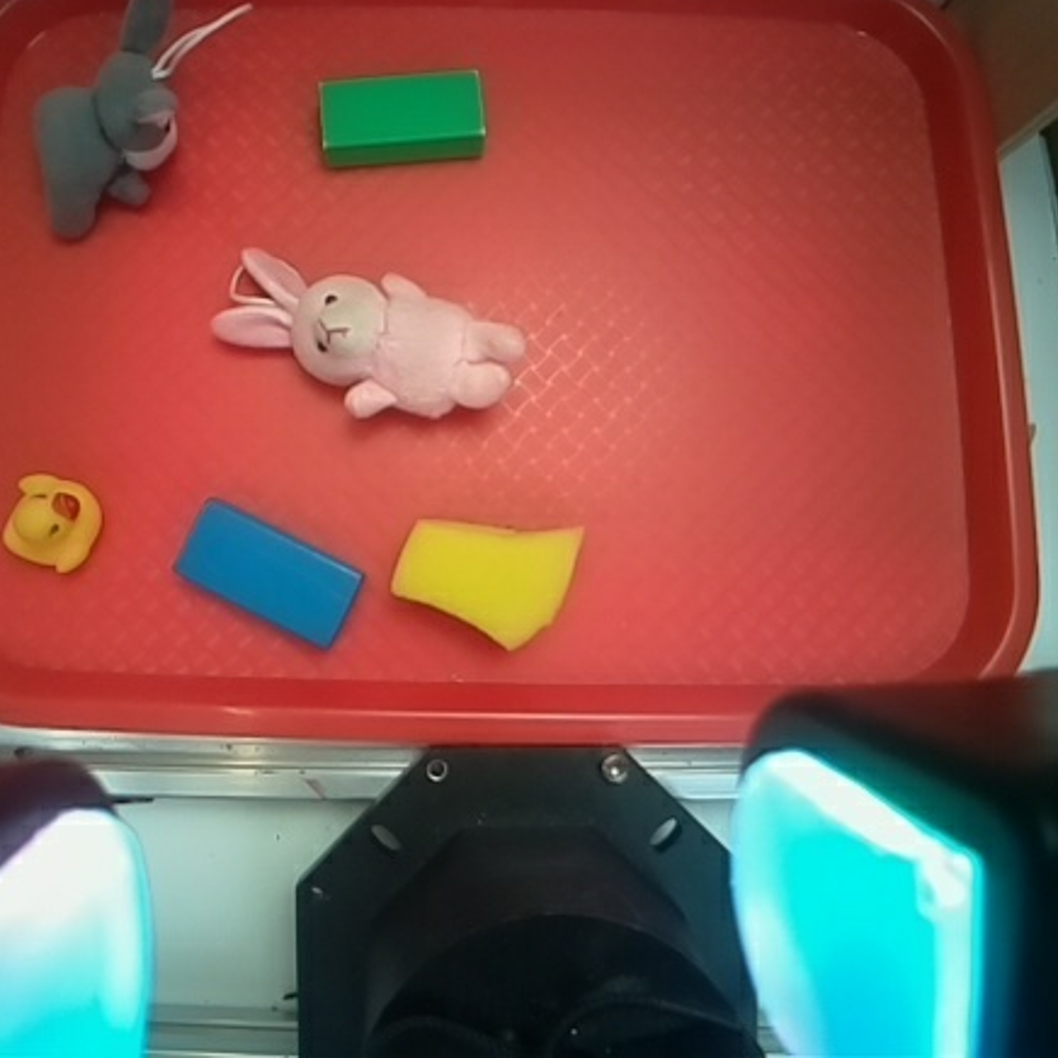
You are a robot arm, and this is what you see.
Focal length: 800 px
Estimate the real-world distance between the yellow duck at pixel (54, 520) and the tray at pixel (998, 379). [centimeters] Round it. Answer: 35 centimetres
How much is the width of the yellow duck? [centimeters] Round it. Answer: 3 centimetres
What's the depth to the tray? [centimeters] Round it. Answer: 29 centimetres
